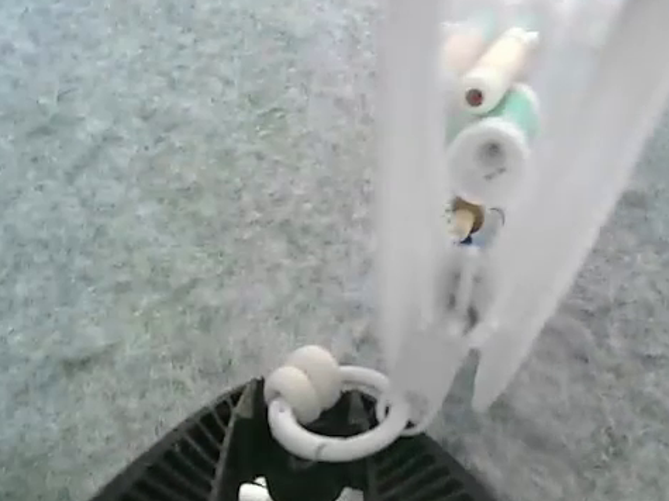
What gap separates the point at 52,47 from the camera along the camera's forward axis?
0.260 meters

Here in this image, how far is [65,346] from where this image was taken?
206 mm

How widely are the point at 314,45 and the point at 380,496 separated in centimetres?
23.1

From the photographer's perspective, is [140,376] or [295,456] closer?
[295,456]

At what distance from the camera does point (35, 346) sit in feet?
0.671

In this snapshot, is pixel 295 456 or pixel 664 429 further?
pixel 664 429

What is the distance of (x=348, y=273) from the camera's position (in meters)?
0.240

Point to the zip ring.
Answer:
(303, 382)

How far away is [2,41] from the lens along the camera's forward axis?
25.8cm

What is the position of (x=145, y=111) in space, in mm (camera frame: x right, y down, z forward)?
(-75, -55, 256)

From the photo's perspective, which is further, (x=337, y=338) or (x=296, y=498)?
(x=337, y=338)

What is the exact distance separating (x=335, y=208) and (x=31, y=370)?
122mm

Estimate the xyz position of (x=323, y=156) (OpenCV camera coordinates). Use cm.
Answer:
(-0.5, -3.9, 26.5)

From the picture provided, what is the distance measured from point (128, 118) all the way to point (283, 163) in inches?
2.46

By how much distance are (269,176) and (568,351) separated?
0.441 feet

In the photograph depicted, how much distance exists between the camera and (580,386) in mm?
235

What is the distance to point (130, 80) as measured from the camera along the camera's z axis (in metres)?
0.260

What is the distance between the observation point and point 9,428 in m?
0.191
